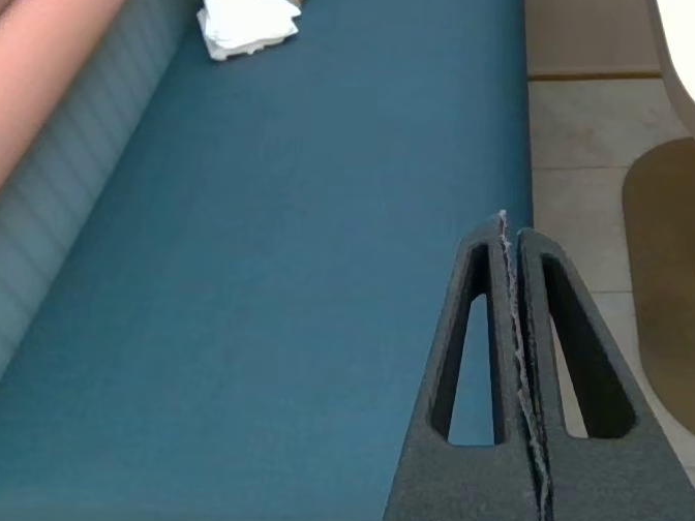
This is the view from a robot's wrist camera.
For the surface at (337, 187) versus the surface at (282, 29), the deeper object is the surface at (282, 29).
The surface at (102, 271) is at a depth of 73.8 cm.
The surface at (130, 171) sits 84.3 cm from the camera.
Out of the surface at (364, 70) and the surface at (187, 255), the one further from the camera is the surface at (364, 70).
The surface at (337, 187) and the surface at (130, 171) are 25.9 cm apart.
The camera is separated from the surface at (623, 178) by 131.5 cm.
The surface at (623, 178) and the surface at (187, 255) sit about 94.5 cm from each other.
